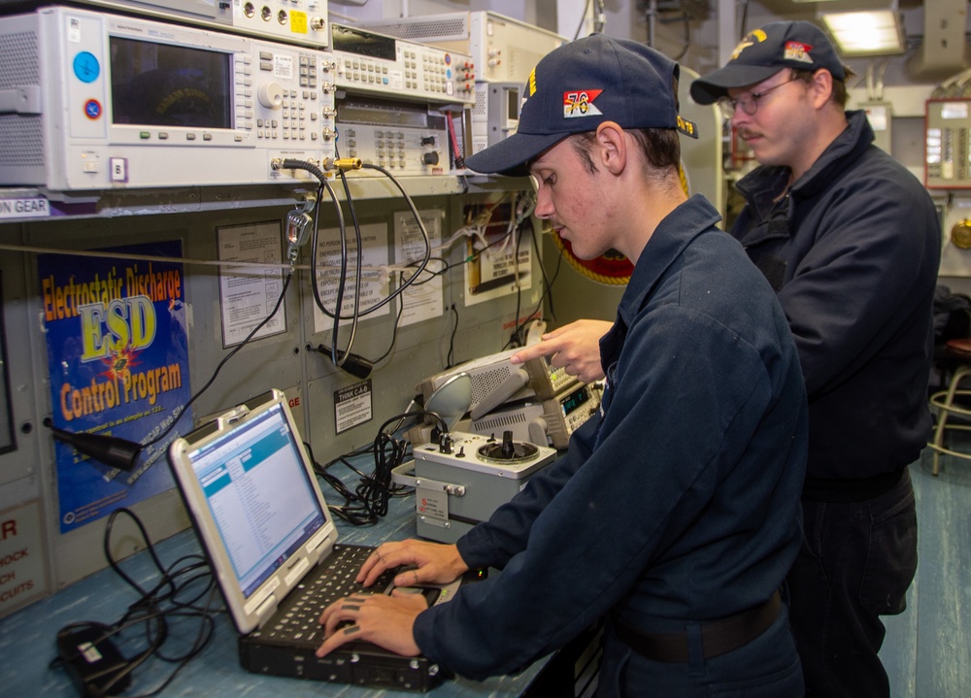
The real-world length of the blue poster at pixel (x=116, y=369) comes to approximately 1.2 ft.
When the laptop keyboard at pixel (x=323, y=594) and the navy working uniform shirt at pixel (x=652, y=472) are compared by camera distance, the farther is the laptop keyboard.
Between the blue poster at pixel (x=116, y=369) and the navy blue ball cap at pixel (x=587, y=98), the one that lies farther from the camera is the blue poster.
